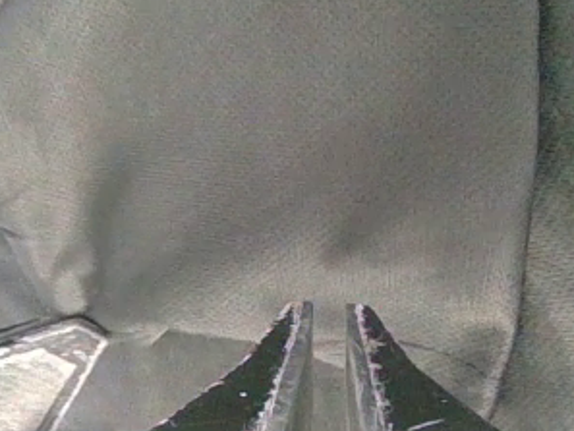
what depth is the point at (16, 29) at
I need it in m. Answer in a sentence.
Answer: The distance from the camera to the point at (16, 29) is 0.192 m.
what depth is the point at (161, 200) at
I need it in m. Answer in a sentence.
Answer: The distance from the camera to the point at (161, 200) is 0.214 m.
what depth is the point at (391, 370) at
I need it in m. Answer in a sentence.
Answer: The distance from the camera to the point at (391, 370) is 0.106 m.
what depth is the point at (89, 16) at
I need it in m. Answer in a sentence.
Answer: The distance from the camera to the point at (89, 16) is 0.179 m.
